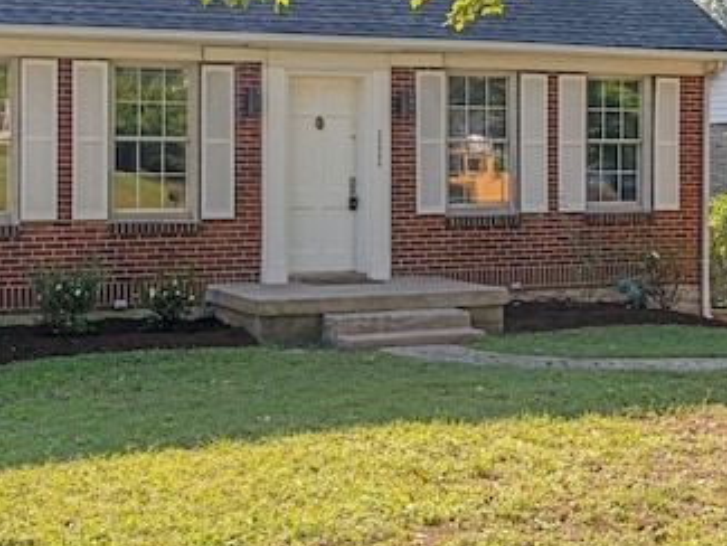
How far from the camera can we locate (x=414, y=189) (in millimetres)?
13543

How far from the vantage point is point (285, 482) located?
6132mm

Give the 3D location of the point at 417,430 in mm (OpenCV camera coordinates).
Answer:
(314, 920, 7339)

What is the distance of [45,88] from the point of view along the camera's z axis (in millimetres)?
11869

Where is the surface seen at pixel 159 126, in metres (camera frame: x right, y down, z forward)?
(-2.07, -1.49, 12.51)

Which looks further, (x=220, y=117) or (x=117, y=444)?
(x=220, y=117)

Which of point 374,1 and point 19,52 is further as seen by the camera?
point 374,1

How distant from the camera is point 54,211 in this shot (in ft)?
39.3

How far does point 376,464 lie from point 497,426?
4.05 feet

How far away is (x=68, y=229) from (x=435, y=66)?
4337 mm

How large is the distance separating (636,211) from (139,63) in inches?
240

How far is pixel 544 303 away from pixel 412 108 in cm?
264

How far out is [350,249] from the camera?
1362 centimetres

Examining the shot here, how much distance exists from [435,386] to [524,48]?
227 inches

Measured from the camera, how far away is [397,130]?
13432mm

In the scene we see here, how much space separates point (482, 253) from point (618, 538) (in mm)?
8751

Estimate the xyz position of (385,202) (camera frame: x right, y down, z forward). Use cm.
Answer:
(24, -76, 1340)

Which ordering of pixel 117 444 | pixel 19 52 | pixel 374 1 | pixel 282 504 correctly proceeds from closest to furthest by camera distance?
pixel 282 504
pixel 117 444
pixel 19 52
pixel 374 1

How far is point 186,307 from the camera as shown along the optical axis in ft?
40.3

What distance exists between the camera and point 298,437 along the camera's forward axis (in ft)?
23.7

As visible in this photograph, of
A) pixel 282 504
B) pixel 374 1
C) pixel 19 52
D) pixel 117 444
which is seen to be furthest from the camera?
pixel 374 1

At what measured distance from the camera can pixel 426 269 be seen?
537 inches

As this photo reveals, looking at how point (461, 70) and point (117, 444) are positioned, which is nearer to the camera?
point (117, 444)
